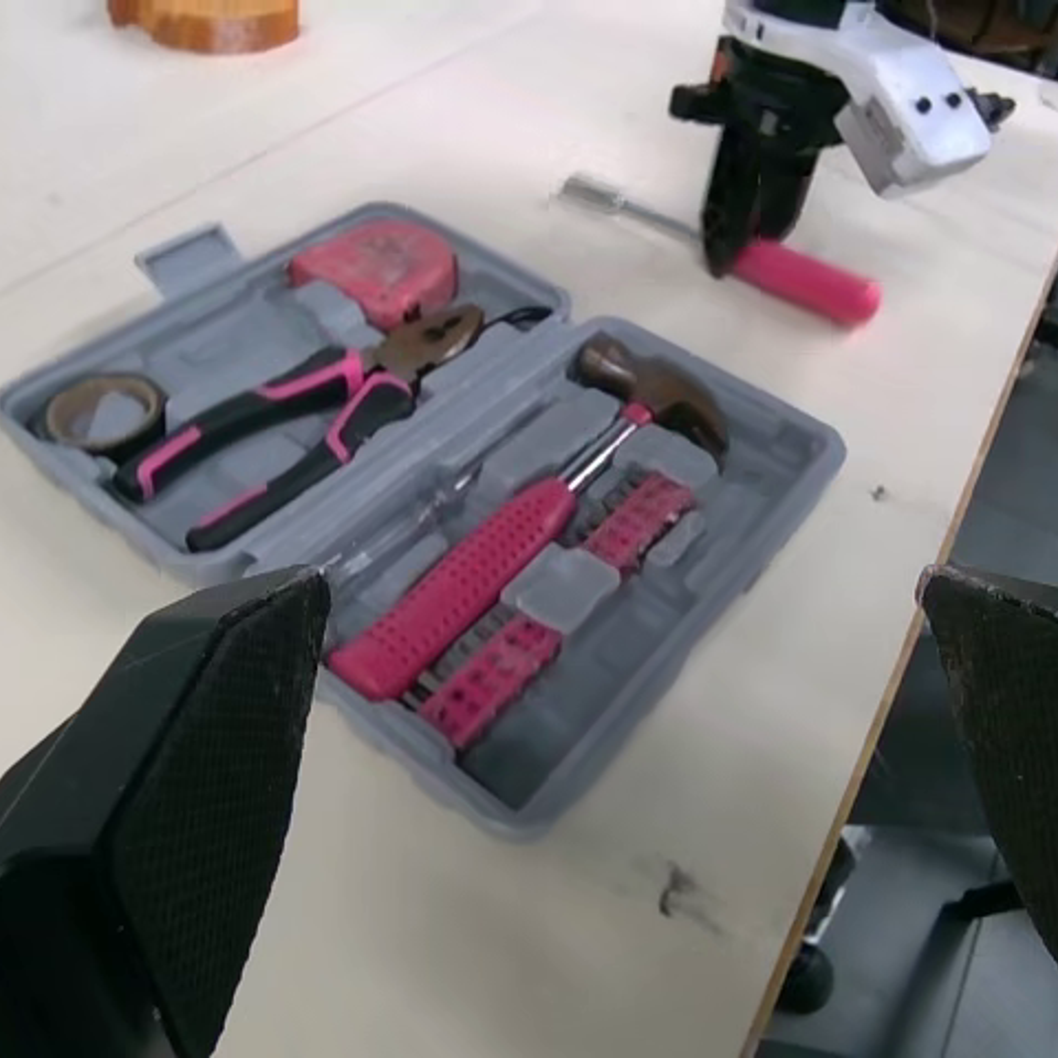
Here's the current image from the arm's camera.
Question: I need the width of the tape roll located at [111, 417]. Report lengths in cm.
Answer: 4.2 centimetres

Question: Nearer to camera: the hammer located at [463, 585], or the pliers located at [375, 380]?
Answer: The hammer

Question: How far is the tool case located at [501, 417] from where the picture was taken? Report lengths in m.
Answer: 0.322 metres

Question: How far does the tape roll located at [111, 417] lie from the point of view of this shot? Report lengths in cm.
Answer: 31.1 centimetres

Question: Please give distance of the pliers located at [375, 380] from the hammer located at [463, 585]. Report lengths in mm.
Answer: 98 millimetres

